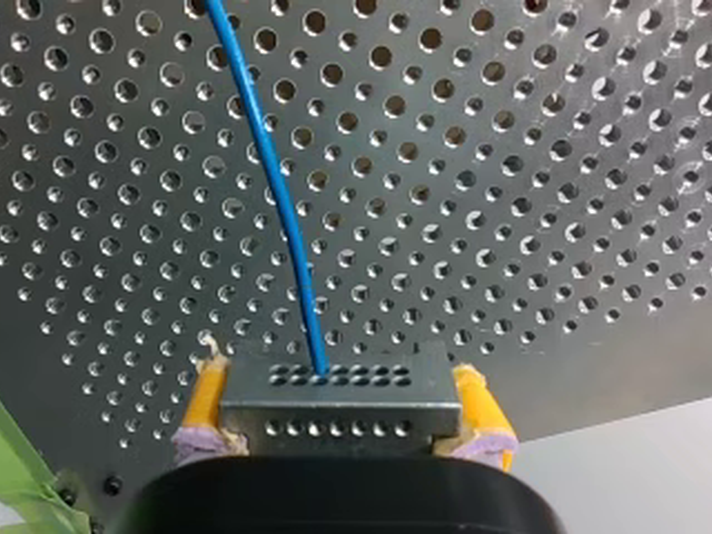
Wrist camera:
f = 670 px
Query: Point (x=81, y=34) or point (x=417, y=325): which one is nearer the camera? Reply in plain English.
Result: Going with point (x=81, y=34).
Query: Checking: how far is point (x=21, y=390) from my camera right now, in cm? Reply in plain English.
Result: Its depth is about 34.0cm.
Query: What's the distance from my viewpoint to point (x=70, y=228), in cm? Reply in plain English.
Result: The camera is 29.6cm from point (x=70, y=228).
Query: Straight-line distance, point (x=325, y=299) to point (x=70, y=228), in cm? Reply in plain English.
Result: I'd say 12.0cm.
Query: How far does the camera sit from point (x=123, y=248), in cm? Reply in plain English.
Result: I'd say 30.2cm.
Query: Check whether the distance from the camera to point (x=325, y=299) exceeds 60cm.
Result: No
